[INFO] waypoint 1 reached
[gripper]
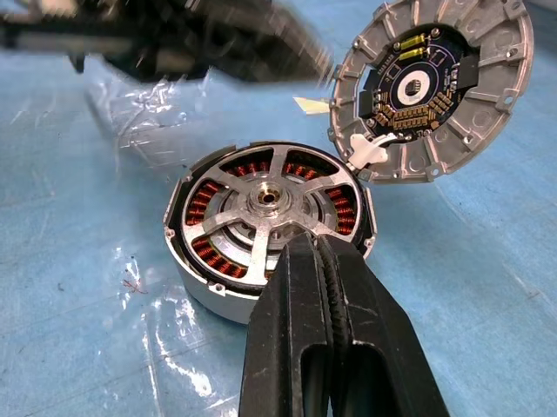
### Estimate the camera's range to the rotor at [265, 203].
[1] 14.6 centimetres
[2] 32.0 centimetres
1

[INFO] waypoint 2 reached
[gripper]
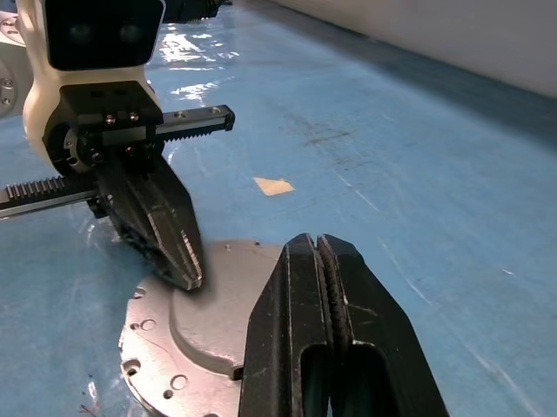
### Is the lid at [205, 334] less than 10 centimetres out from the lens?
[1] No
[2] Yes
1

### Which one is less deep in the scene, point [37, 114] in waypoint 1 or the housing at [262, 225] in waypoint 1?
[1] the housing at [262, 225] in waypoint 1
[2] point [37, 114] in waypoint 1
1

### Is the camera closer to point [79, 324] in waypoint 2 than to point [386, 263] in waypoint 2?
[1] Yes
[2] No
1

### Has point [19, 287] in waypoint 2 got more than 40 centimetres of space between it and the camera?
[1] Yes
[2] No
2

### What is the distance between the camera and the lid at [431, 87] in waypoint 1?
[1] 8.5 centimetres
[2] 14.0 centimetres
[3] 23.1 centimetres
2

